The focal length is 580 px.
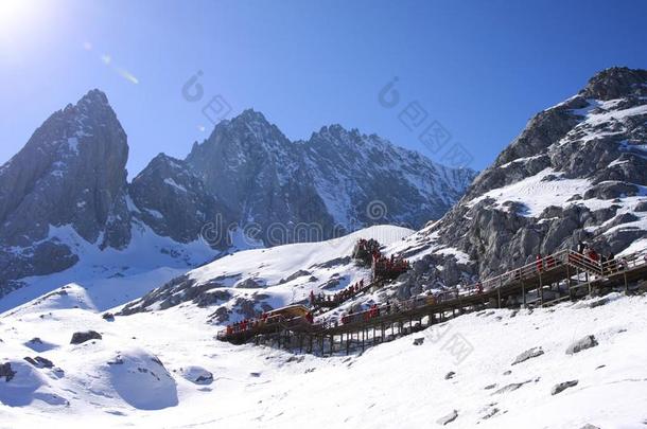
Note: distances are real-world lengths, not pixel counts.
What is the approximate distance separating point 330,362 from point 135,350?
48.9ft

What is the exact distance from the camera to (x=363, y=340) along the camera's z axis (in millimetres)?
47625

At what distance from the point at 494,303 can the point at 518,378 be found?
20.3 meters

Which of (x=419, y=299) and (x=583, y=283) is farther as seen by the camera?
(x=419, y=299)

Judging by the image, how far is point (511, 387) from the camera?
19.7 metres

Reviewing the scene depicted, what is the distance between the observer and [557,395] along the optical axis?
1659 centimetres

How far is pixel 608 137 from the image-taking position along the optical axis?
79375 mm

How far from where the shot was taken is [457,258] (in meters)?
68.9

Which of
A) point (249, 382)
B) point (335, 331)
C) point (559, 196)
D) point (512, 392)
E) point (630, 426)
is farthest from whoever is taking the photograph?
point (559, 196)

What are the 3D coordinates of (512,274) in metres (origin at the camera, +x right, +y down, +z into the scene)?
(13.36, 4.27, 40.66)

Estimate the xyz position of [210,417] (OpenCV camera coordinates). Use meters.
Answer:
(-6.34, 11.43, 32.34)

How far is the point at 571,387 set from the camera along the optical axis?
16922mm

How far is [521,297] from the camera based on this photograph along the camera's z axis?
40438 mm

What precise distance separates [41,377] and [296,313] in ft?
83.1

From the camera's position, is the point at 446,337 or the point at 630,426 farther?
the point at 446,337

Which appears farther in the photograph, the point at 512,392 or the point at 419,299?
the point at 419,299

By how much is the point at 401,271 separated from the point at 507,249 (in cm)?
1481

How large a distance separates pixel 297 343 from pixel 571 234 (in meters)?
29.7

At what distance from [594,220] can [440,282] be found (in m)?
17.3

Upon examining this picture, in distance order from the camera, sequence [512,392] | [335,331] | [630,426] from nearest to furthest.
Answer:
[630,426]
[512,392]
[335,331]

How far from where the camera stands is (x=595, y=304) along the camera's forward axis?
93.1 feet

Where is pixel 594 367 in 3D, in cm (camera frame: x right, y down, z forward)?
(855, 482, 1817)

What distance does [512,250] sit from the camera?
61.8m
